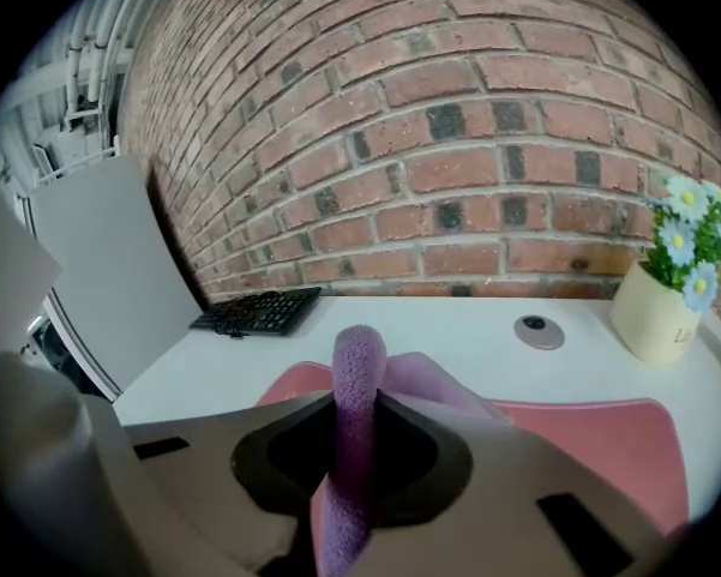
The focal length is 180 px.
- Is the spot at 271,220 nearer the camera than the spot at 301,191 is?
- No
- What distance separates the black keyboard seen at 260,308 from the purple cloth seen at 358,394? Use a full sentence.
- The distance of the black keyboard seen at 260,308 from the purple cloth seen at 358,394 is about 12 in.
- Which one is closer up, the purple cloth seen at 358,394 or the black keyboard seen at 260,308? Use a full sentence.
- Of the two, the purple cloth seen at 358,394 and the black keyboard seen at 260,308, the one nearest the camera is the purple cloth.
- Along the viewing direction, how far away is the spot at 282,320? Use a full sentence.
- The image puts the spot at 282,320 at a depth of 10 in.
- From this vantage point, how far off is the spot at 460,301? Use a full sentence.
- The depth of the spot at 460,301 is 9 in.
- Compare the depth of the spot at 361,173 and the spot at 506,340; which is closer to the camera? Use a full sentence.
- Measured from the camera, the closer of the spot at 361,173 and the spot at 506,340 is the spot at 506,340.
